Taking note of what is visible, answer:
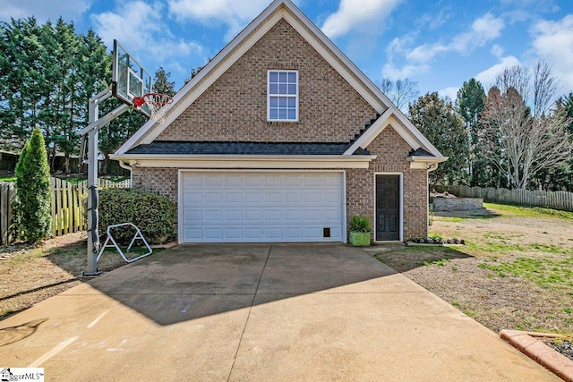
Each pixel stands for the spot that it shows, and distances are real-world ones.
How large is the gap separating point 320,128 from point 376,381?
28.8ft

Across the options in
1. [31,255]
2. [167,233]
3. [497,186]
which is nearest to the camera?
[31,255]

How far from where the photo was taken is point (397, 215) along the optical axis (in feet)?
33.6

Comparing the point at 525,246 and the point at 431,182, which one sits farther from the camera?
the point at 431,182

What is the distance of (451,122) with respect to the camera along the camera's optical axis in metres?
25.9

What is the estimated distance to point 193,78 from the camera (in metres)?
10.1

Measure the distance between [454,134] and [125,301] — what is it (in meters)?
28.1

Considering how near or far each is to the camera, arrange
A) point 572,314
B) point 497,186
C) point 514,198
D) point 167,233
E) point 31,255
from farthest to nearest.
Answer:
point 497,186 → point 514,198 → point 167,233 → point 31,255 → point 572,314

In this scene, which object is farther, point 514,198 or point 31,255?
point 514,198

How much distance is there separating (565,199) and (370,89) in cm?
2097

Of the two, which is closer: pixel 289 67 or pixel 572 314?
pixel 572 314

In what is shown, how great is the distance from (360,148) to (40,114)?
28.9 meters

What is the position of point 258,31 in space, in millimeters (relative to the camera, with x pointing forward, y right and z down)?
(10312, -980, -5540)

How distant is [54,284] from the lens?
547 cm

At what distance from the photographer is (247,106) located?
34.1 ft

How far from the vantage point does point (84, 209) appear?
9805 mm

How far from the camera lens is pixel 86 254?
309 inches

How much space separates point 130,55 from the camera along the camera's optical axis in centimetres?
661

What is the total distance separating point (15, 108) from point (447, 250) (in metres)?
33.9

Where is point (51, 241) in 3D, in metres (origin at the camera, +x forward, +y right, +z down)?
(9.20, -7.29, 1.58)

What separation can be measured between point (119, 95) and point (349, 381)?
20.5 ft

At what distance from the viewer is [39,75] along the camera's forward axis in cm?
2573

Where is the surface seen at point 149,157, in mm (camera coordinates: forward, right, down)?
(9508, -4376, -1062)
